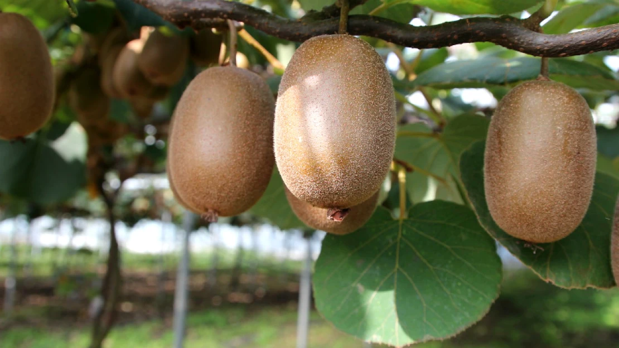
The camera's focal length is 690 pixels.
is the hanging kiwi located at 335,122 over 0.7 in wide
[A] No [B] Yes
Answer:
B
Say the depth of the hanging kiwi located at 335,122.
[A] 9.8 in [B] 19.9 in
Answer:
A
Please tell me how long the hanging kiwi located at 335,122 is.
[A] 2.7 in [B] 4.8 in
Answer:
A
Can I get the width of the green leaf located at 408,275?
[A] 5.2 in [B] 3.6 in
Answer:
B
